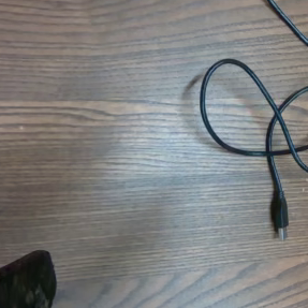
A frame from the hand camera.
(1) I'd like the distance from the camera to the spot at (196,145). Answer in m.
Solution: 0.335 metres
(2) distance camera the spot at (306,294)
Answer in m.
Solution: 0.341 metres
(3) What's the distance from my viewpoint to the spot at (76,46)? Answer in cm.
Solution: 32.8 centimetres
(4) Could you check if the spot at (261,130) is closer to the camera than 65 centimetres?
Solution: Yep
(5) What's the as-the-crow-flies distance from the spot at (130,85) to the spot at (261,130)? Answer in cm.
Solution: 13.4 centimetres
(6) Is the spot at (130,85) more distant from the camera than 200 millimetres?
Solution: Yep
